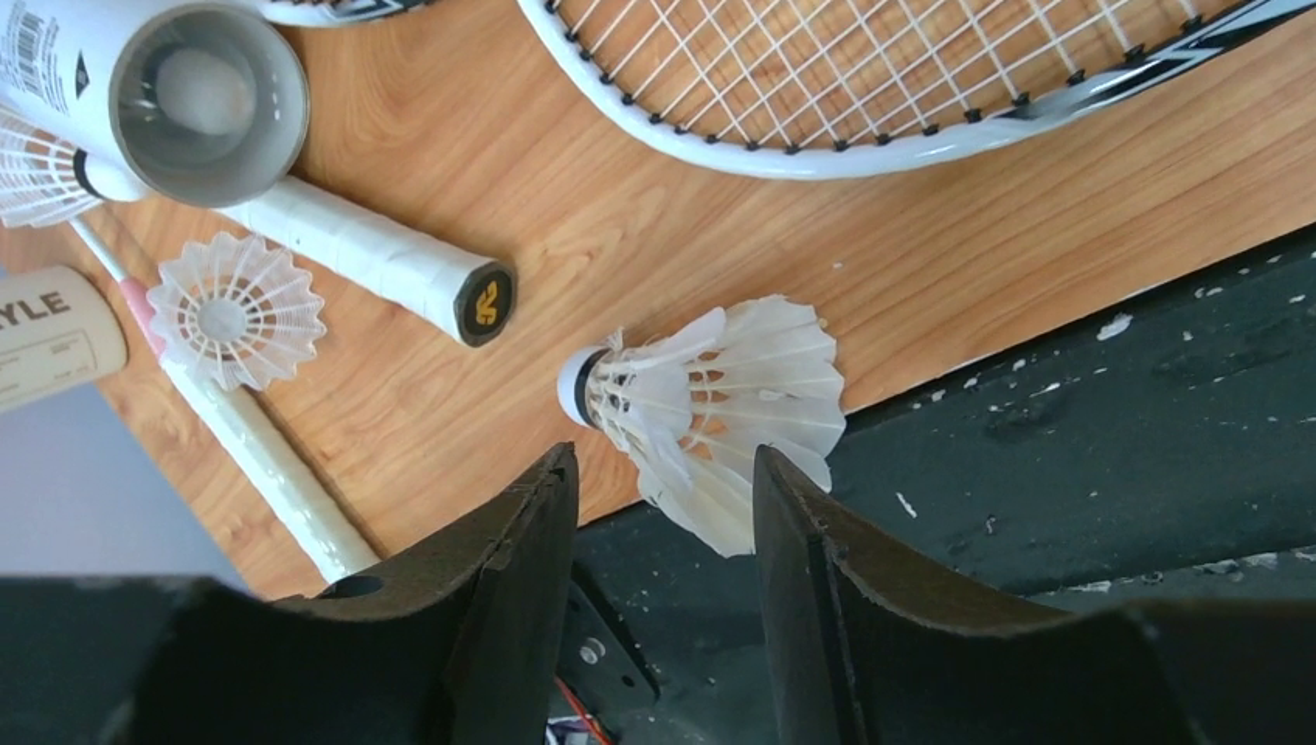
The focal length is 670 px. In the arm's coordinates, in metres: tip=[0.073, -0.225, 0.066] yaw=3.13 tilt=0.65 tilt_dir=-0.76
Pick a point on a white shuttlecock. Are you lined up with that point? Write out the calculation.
White shuttlecock: at (697, 396)
Where the gripper would land, going straight down: (714, 407)
Offset right in the picture ≈ -0.006 m
Offset up in the picture ≈ 0.000 m
Picture right, in the arm's axes = (cos(yaw), sin(yaw)) = (cos(3.13), sin(3.13)) = (-1.000, 0.012)
Picture up, in the arm's axes = (-sin(yaw), cos(yaw)) = (-0.012, -1.000)
Move = offset right · picture right + offset up · picture up = -0.006 · (-1.000, 0.012) + 0.000 · (-0.012, -1.000) = (0.006, 0.000) m
Goal = tip + move = (0.073, -0.225) + (0.006, 0.000) = (0.079, -0.225) m
Length of the move = √(0.006² + 0.000²) = 0.006 m
Lined up (within 0.02 m)? 0.006 < 0.02, so yes
